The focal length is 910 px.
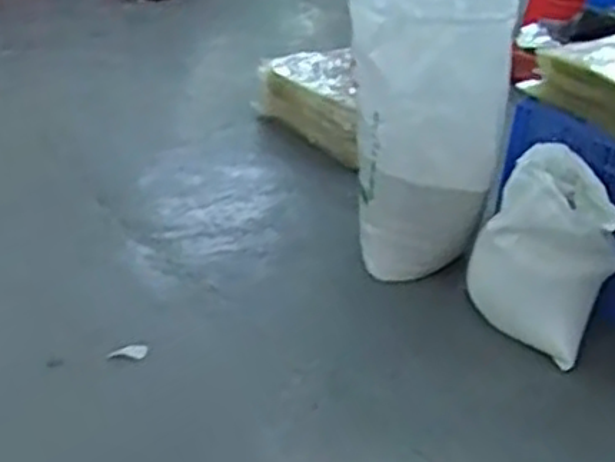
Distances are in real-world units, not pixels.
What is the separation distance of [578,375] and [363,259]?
55.1cm

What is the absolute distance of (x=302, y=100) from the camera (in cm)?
252.8

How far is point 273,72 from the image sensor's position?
2637 mm

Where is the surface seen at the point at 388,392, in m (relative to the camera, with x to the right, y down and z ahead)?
(0.160, 0.319, 1.793)

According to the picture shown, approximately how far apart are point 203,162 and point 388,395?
94.5 centimetres

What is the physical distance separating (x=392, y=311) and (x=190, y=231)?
0.55m

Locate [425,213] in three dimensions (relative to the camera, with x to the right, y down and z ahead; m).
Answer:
(0.250, -0.036, 1.910)

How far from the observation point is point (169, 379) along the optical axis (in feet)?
5.76

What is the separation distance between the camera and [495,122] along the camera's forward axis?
1.86 metres

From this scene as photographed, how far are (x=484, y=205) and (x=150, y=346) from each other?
0.77 m

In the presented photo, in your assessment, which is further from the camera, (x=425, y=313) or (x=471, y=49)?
(x=425, y=313)

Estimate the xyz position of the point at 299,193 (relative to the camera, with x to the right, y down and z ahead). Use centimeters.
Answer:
(-2.0, -9.8, 239.7)

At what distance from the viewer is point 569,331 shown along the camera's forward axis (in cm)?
177.2

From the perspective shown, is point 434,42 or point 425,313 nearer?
point 434,42

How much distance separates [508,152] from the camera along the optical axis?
205.9 cm

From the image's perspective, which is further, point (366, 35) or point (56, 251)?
point (56, 251)

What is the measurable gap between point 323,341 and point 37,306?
0.59 metres

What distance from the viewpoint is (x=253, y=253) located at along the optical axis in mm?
2007

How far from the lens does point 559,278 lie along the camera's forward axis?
1.74 metres

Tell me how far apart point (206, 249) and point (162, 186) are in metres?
0.30

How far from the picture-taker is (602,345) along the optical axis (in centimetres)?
176.4
